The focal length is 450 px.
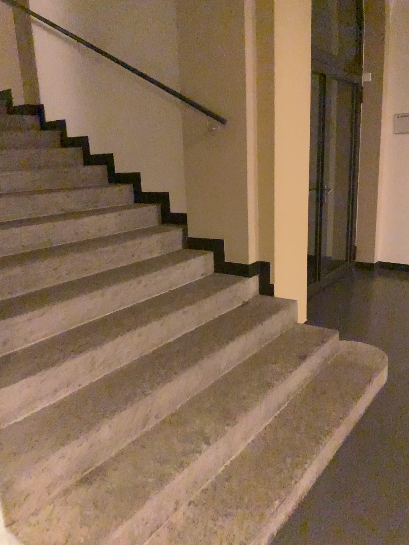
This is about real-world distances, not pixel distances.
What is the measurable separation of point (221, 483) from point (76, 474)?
58 cm

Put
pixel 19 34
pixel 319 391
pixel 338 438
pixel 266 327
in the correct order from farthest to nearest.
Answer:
pixel 19 34 > pixel 266 327 > pixel 319 391 > pixel 338 438

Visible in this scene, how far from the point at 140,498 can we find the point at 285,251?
6.93 ft

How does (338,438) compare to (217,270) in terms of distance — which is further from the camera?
(217,270)

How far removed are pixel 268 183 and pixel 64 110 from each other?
220 cm

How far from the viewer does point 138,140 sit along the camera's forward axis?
3.66 m

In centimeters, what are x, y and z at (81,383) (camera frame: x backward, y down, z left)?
(-205, 53, 55)

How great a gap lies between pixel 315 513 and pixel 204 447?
53cm

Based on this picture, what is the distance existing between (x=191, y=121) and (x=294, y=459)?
2346 millimetres

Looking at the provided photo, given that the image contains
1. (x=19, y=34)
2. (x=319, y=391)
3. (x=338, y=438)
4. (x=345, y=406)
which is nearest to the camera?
(x=338, y=438)

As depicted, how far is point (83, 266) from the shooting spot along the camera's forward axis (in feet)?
8.96

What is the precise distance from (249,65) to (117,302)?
1.66 meters

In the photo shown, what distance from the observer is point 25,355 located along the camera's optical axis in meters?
2.03

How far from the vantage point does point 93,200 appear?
11.3 feet

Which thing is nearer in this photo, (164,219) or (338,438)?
(338,438)

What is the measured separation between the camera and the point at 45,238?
2.79 m

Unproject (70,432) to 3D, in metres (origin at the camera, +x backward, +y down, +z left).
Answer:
(-1.71, 0.63, 0.50)

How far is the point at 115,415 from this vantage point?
1.84 m

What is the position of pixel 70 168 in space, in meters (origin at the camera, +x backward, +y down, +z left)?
(-3.89, -0.85, 1.15)

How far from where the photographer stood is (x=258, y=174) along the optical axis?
3057 mm

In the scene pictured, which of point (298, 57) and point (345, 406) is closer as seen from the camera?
point (345, 406)

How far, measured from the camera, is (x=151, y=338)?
2.39m

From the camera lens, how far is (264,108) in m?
2.98
